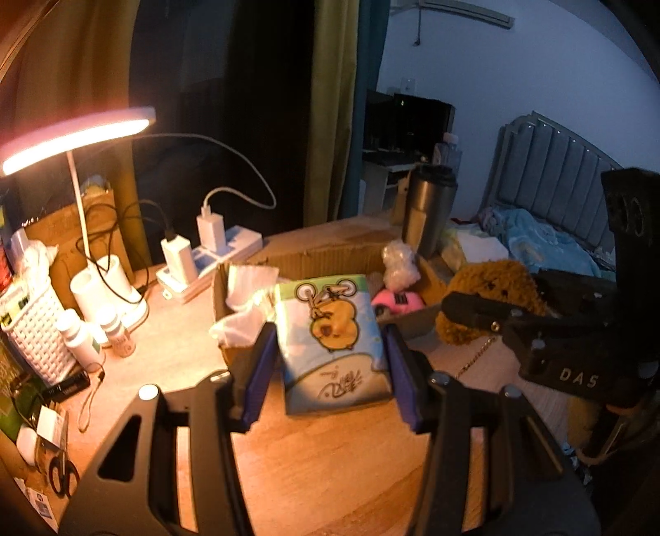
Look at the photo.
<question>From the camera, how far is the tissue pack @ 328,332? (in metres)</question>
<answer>0.106 metres</answer>
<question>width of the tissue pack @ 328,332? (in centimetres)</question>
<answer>4.4 centimetres</answer>
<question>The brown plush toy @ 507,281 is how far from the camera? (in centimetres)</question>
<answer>12.7 centimetres</answer>
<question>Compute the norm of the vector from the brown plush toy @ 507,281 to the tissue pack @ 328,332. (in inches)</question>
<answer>4.5 inches</answer>
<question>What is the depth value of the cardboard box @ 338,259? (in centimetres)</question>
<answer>34.4 centimetres</answer>
